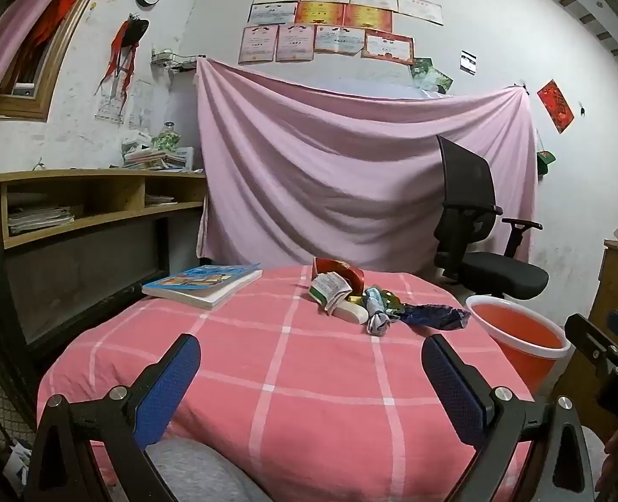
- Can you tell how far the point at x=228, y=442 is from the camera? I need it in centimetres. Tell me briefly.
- It's 15.3 centimeters away.
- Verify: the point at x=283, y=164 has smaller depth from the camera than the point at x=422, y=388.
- No
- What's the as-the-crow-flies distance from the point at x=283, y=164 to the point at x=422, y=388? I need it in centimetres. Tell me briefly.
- About 109.7 centimeters.
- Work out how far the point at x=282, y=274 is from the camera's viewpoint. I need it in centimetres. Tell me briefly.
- Approximately 51.3 centimeters.
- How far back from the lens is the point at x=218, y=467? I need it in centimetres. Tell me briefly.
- 12.9 centimeters from the camera.
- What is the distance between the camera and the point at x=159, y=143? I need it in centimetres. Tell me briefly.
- Approximately 102.7 centimeters.
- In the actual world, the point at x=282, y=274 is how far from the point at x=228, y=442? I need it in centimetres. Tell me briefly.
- It's about 37.3 centimeters.
